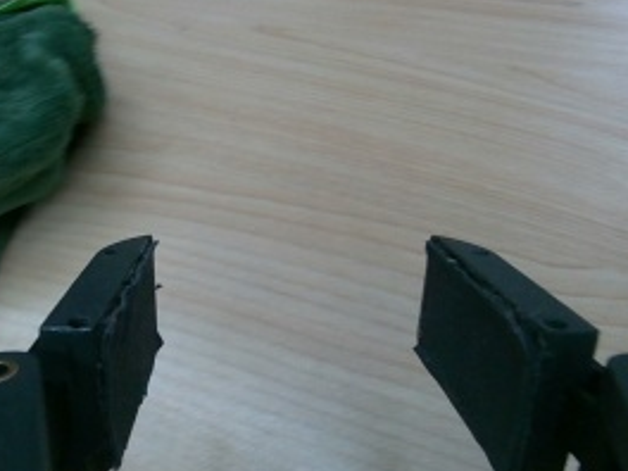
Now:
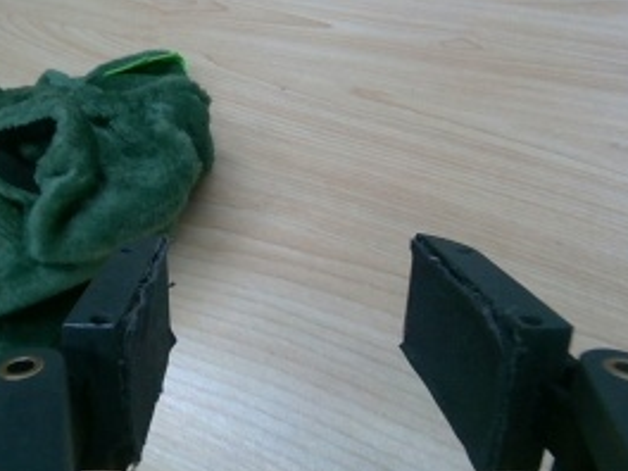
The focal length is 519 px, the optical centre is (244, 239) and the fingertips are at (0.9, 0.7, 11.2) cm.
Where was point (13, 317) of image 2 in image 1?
out of view
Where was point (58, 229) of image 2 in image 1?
out of view
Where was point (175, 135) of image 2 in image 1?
[48, 61]
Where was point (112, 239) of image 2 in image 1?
out of view
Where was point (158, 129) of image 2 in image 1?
[29, 57]
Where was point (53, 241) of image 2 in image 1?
out of view
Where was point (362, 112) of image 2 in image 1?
[266, 49]
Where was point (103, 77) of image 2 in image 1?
out of view
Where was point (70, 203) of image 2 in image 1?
out of view
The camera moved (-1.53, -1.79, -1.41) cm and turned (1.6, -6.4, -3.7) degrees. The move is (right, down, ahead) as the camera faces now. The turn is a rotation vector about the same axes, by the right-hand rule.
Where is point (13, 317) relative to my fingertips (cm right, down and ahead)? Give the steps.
Same point in image 1: out of view, so can't triangulate
Depth ≈ 19.0 cm
Right of the camera = (x - centre x) × depth / focal length = (13 - 244) × 19.0 / 519 = -8.5 cm
Down from the camera = (y - centre y) × depth / focal length = (317 - 239) × 19.0 / 519 = 2.9 cm
From the fingertips = (right, down, depth) - fingertips = (-8.5, 2.9, 19.0) - (0.9, 0.7, 11.2) = (-9.4, 2.2, 7.8) cm
Between the fingers? no
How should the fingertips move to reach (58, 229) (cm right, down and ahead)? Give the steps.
Same point in image 1: out of view, so can't triangulate
Depth ≈ 17.7 cm
Right of the camera = (x - centre x) × depth / focal length = (58 - 244) × 17.7 / 519 = -6.3 cm
Down from the camera = (y - centre y) × depth / focal length = (229 - 239) × 17.7 / 519 = -0.3 cm
From the fingertips = (right, down, depth) - fingertips = (-6.3, -0.3, 17.7) - (0.9, 0.7, 11.2) = (-7.2, -1.0, 6.5) cm
Between the fingers? no
